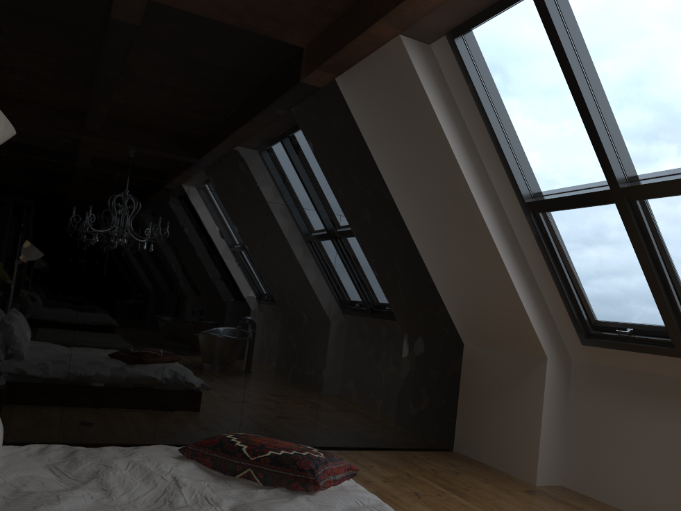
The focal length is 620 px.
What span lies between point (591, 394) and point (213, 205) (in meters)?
3.31

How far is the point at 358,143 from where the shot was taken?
17.9 ft

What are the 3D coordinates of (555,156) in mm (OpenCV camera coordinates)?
(1449, -666, 4149)

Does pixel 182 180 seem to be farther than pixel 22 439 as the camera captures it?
Yes

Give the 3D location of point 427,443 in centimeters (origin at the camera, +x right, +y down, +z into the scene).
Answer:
(81, 174, 568)

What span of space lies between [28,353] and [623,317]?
4229mm

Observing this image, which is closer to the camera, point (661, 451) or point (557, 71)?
point (557, 71)

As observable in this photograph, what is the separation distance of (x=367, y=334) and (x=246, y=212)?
1.52m

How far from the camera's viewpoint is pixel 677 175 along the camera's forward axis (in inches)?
136

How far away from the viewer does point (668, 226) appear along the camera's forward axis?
372 cm

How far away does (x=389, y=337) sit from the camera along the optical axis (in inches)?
218

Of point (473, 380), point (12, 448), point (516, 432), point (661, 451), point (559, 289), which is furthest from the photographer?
point (473, 380)

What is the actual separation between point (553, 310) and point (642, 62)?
2149mm

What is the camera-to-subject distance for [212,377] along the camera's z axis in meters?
4.85

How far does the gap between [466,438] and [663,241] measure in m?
2.70

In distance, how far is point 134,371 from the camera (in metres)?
4.60

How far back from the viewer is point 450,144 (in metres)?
4.56

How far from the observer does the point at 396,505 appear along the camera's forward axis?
3.89 metres

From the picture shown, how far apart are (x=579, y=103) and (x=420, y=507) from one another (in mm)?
2684

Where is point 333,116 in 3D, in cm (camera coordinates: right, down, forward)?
(-6, -121, 537)

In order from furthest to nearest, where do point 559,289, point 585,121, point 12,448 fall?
point 559,289 → point 585,121 → point 12,448

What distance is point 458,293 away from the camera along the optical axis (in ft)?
18.1

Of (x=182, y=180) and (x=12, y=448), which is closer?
(x=12, y=448)
